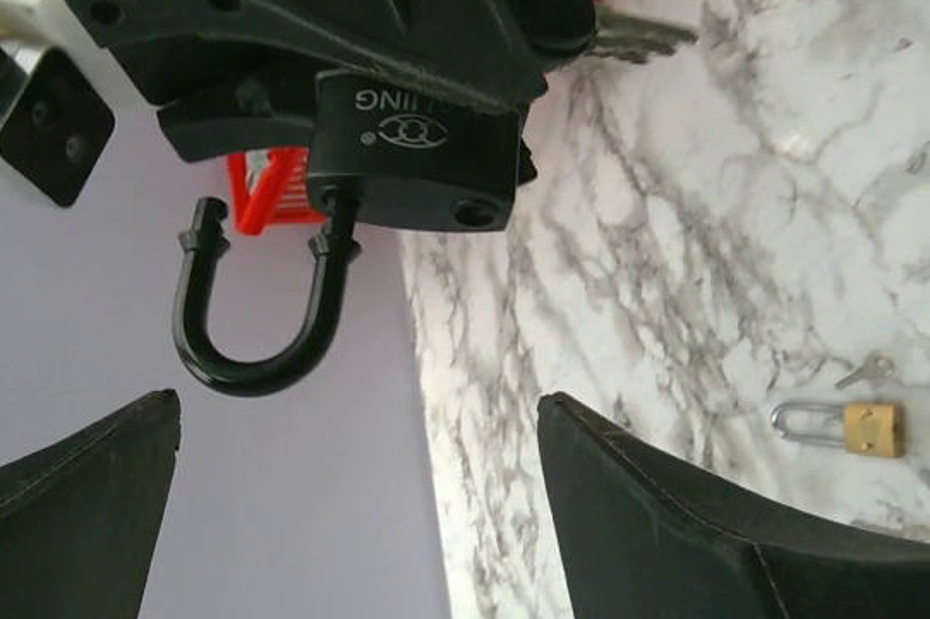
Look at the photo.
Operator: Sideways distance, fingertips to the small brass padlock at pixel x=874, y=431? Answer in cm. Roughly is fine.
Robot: right 28 cm
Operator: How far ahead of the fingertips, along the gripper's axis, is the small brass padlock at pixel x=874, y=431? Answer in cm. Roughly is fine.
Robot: 11 cm
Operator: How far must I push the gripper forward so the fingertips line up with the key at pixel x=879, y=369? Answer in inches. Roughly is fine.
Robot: 6 in
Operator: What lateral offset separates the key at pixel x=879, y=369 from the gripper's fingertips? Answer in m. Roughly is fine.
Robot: right 0.29 m
